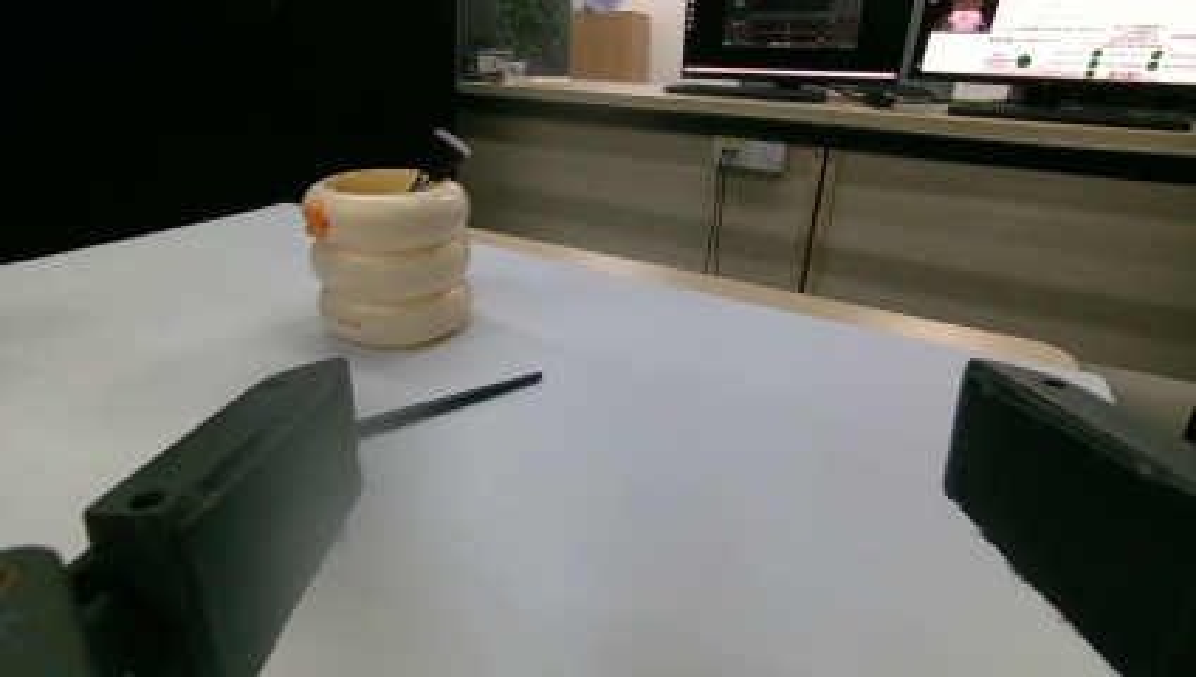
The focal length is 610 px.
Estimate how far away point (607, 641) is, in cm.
20.7
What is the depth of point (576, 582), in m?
0.230
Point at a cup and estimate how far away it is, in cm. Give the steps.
Position in the image: (387, 260)
Edges: (310, 260), (468, 255)
Size in pixels = sqrt((468 - 310)^2 + (260 - 255)^2) = 158 px
True size ≈ 9.6 cm
Distance = focal length * true size / size in pixels = 610 * 9.6 / 158 = 37.1 cm
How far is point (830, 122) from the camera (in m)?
1.080
